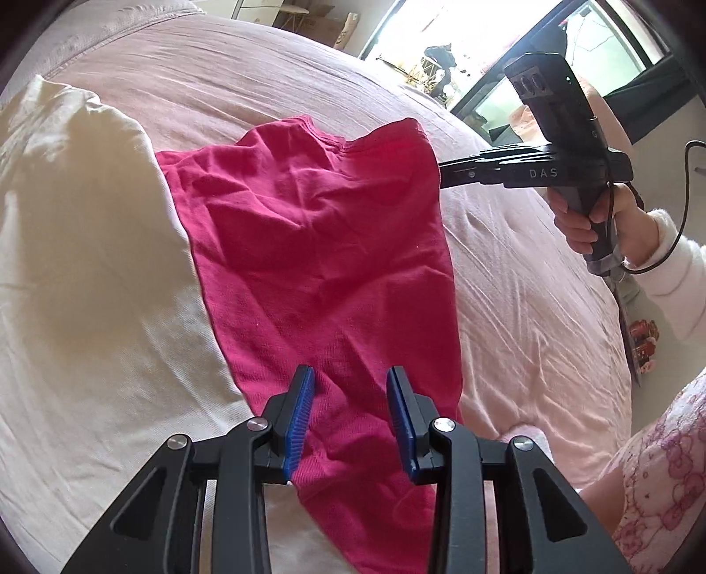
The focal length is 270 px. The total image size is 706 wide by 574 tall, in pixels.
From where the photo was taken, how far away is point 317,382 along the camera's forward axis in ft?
0.445

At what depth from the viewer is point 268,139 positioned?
0.175 meters

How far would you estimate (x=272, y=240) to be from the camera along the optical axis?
146 mm

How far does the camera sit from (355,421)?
133mm

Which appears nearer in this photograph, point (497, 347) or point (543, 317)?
point (497, 347)

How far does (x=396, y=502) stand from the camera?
11.5cm

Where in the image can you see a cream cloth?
[88, 265]

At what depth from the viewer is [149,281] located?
109 millimetres

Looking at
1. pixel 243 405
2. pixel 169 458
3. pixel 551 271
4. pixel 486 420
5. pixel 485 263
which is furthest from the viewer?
pixel 551 271

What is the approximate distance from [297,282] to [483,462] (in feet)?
0.411

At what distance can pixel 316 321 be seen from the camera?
14.8 cm

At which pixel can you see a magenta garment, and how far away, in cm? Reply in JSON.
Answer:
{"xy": [327, 265], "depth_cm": 15.6}

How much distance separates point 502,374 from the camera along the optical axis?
0.704 ft

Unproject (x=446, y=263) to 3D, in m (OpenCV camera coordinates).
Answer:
(0.057, -0.021, 0.151)

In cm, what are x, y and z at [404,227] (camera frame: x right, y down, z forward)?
(3.5, -4.5, 16.3)

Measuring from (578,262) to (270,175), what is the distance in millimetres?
627

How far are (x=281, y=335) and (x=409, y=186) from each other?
126 mm

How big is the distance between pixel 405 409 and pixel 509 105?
2.511 metres

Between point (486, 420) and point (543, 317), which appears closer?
point (486, 420)
